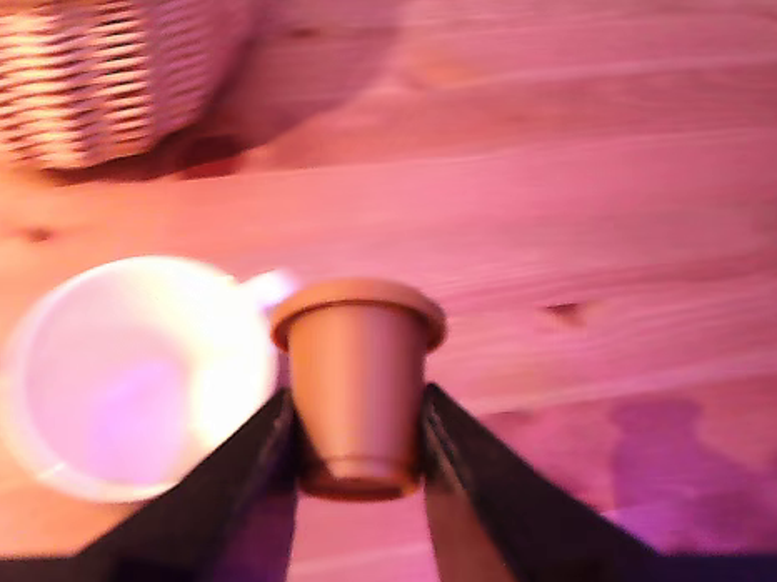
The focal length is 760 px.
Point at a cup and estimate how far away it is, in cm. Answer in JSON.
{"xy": [127, 374], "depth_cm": 31.3}
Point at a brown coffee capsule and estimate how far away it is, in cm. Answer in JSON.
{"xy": [355, 377], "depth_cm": 11.5}
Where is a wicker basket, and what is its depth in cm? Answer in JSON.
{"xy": [39, 22], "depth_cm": 28.6}
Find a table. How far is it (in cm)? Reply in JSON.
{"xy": [621, 170], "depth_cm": 40.7}
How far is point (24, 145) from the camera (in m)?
0.337
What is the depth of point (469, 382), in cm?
33.5
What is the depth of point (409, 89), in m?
0.429
